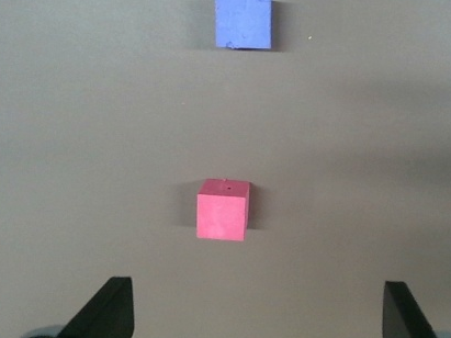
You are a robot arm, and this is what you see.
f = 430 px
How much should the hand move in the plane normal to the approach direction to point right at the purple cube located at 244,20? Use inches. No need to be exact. Left 1 inch, up 7 inches
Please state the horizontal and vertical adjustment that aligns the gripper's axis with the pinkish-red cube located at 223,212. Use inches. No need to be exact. Left 3 inches, down 2 inches
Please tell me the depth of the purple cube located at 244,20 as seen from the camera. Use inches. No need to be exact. Approximately 19 inches
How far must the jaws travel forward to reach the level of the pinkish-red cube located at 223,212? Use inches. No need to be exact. Approximately 14 inches
